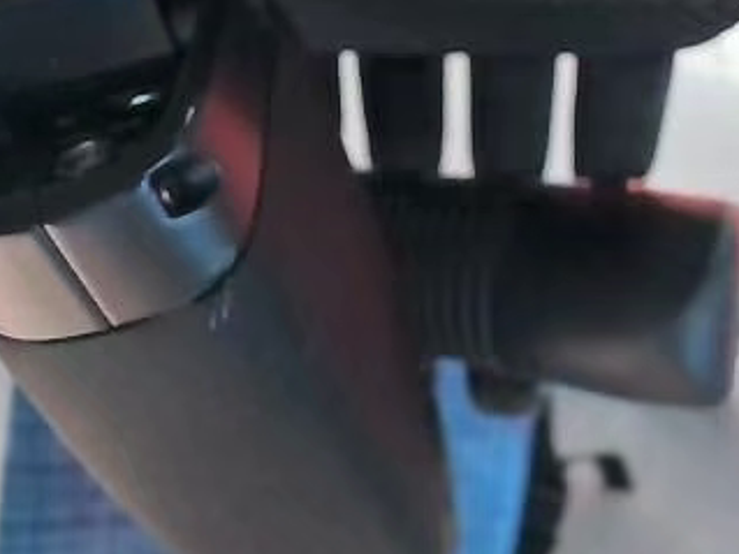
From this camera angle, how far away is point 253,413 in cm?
7.4

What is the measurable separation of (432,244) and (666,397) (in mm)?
45

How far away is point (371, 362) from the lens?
8.5cm

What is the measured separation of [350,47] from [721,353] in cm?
7.2

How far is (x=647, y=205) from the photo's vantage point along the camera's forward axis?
10.7cm

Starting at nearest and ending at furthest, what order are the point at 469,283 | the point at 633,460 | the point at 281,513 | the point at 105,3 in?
the point at 105,3 → the point at 281,513 → the point at 469,283 → the point at 633,460

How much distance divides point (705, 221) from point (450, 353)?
4.5 centimetres

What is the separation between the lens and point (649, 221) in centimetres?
10.5

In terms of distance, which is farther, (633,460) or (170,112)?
(633,460)

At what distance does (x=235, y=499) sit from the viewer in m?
0.080

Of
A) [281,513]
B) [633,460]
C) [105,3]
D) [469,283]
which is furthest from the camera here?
[633,460]

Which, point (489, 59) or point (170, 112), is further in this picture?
point (489, 59)

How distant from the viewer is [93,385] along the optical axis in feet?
0.234

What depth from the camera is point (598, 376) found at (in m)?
0.109

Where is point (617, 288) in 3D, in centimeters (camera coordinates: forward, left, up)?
(10.4, -3.8, -0.2)

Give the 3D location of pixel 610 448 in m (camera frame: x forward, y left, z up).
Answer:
(0.774, -0.272, -0.194)

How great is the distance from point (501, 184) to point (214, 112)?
0.071 metres

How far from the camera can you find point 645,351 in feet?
0.341

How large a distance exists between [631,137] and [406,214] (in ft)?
0.131

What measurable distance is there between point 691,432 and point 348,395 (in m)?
0.749

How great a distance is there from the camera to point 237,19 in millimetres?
65

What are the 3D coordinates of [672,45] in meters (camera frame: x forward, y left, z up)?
(0.075, -0.033, 0.026)

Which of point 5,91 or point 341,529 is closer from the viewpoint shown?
point 5,91
